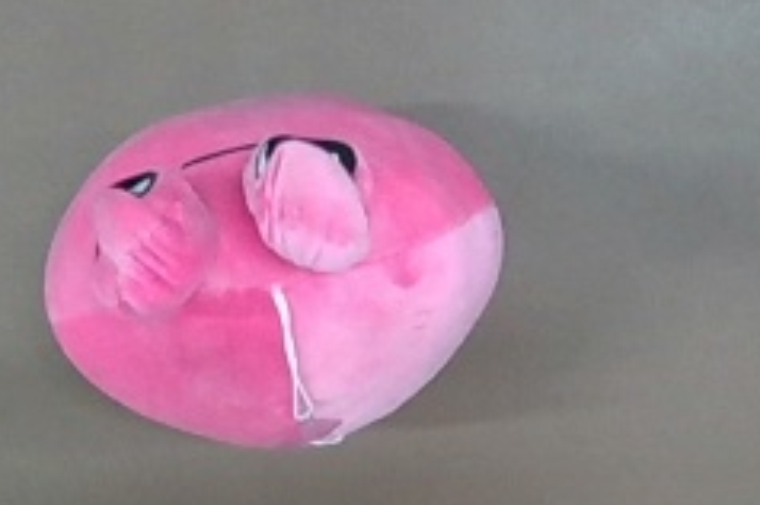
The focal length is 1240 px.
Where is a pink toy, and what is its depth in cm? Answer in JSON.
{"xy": [273, 263], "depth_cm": 44.3}
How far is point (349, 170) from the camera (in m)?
0.44
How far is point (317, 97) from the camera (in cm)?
59.3
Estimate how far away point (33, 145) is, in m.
0.59
